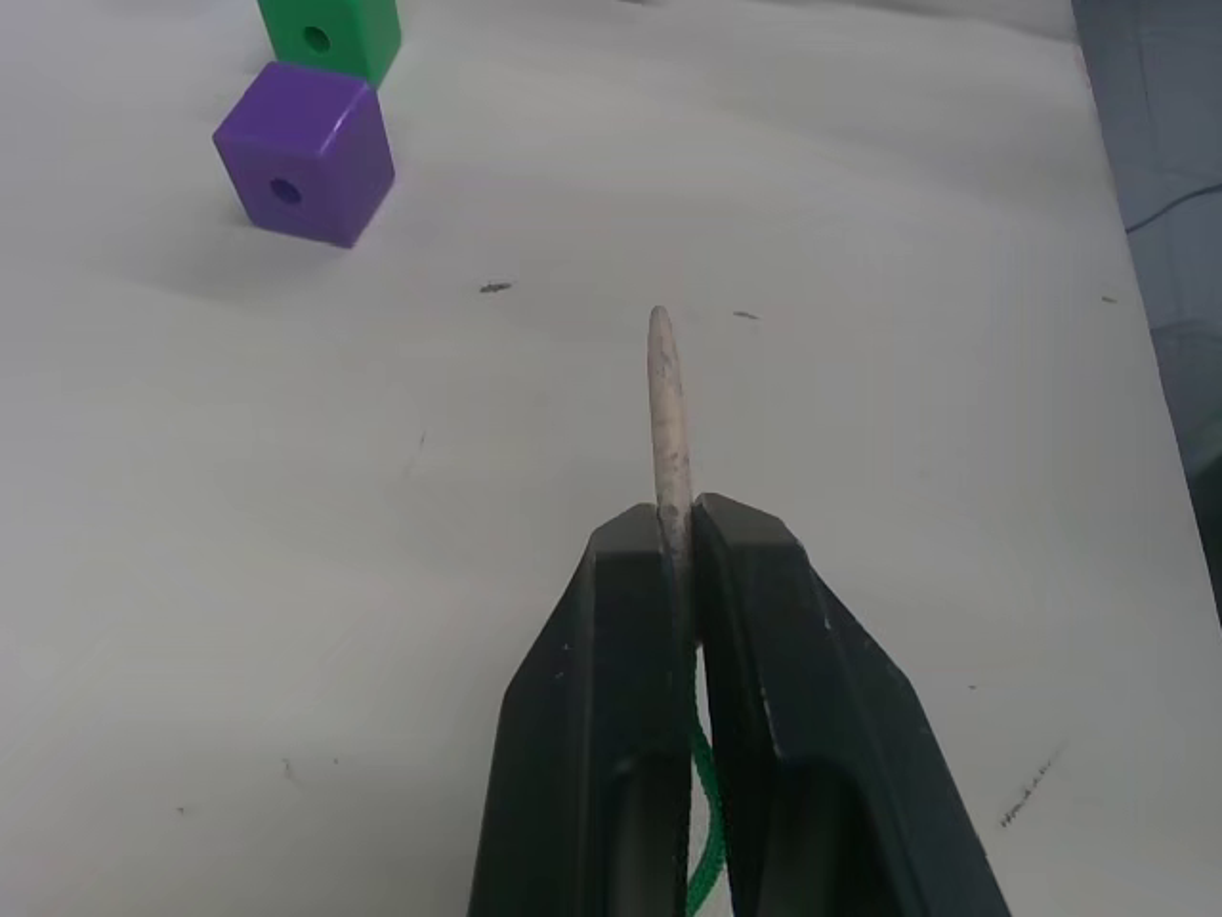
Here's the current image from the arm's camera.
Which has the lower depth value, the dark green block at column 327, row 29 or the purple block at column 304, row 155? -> purple block
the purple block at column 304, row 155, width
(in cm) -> 4.1
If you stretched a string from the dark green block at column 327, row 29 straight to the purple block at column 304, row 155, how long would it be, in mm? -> 63
